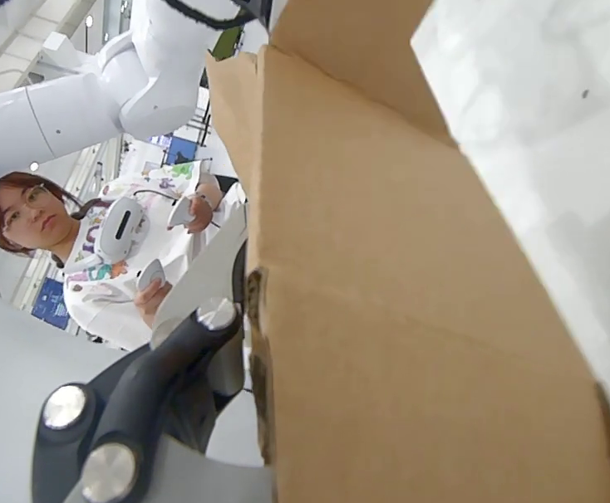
shallower of point (478, 12) and point (101, 91) - point (478, 12)
estimated depth of point (22, 123) - 41.4 cm
front-most of point (169, 429), point (190, 289) - point (169, 429)
camera depth of point (53, 210) - 83.7 cm
point (56, 37) depth estimate - 411.6 cm
